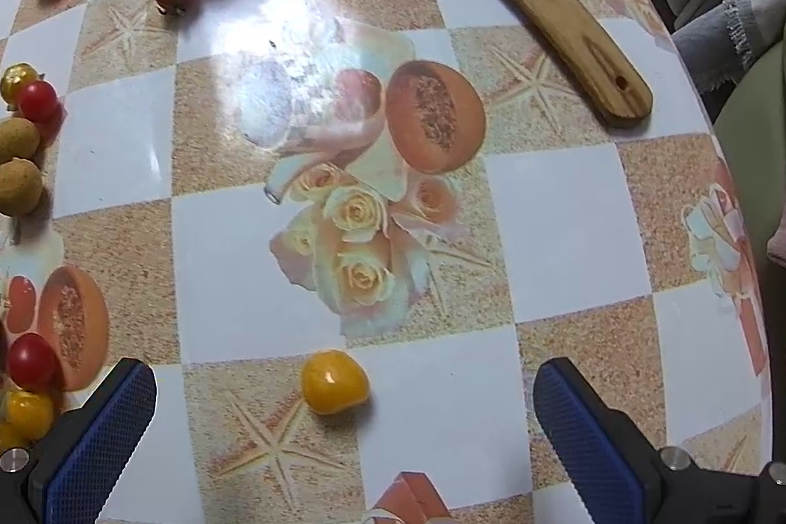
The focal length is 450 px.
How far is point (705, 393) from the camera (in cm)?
13.9
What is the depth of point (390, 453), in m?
0.148
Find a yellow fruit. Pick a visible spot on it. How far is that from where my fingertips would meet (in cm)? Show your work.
Where the fingertips would meet: pixel (347, 359), depth: about 12.9 cm
Yellow fruit: pixel (335, 383), depth: about 14.0 cm
Ahead = object depth - fingertip depth = 14.0 - 12.9 = 1.1 cm
Right of the fingertips: about -0.4 cm
Down from the fingertips: about 1.1 cm
Straight-line distance = sqrt(ahead^2 + right^2 + down^2) = sqrt(1.1^2 + (-0.4)^2 + 1.1^2) = 1.6 cm
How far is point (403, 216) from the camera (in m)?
0.169
